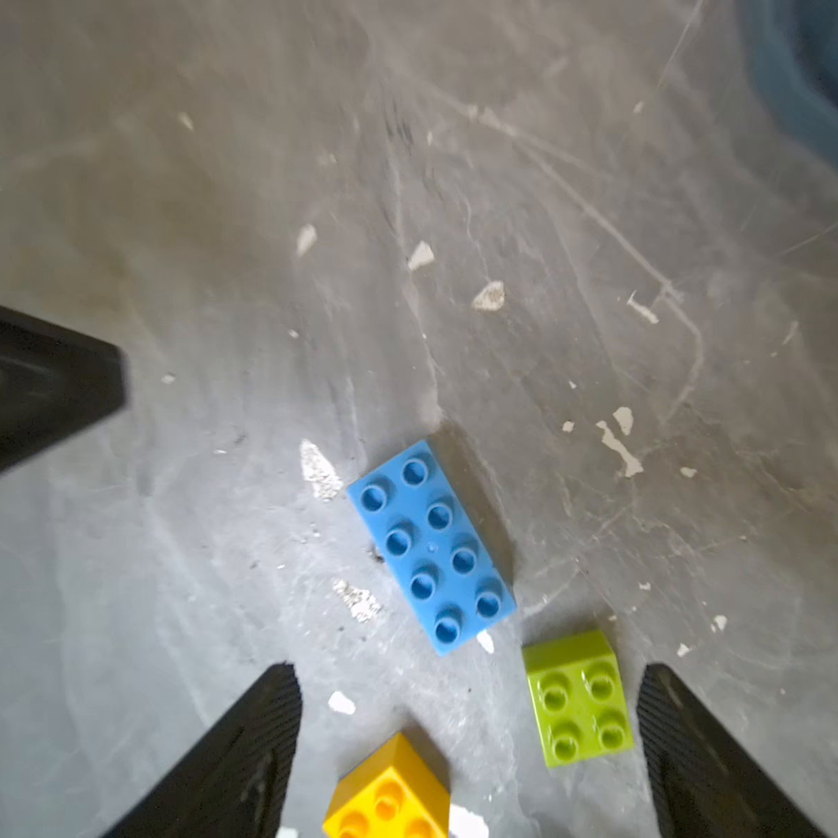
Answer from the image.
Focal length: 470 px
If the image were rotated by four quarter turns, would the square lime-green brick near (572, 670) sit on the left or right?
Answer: right
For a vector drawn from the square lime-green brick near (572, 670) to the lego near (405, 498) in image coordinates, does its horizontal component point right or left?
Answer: left
